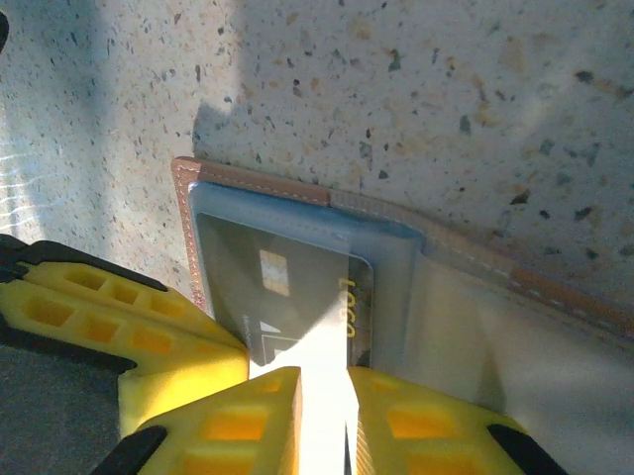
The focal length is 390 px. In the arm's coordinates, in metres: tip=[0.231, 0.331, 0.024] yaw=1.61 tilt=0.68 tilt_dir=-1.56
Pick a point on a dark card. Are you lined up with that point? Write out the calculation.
Dark card: pixel (286, 297)
Where the gripper would land, going straight down: (334, 375)
Error right in the picture ≈ -0.013 m
Error up in the picture ≈ 0.019 m
Picture right, in the arm's axes = (cos(yaw), sin(yaw)) = (cos(1.61), sin(1.61)) = (-0.039, 0.999)
Picture up, in the arm's axes = (-sin(yaw), cos(yaw)) = (-0.999, -0.039)
Move = error right * picture right + error up * picture up = -0.013 * (-0.039, 0.999) + 0.019 * (-0.999, -0.039) = (-0.018, -0.014) m
Goal = tip + move = (0.231, 0.331) + (-0.018, -0.014) = (0.213, 0.317) m
Distance to move = sqrt((-0.018)^2 + (-0.014)^2) = 0.023 m
Lined up (within 0.02 m)? 0.023 >= 0.02, so no
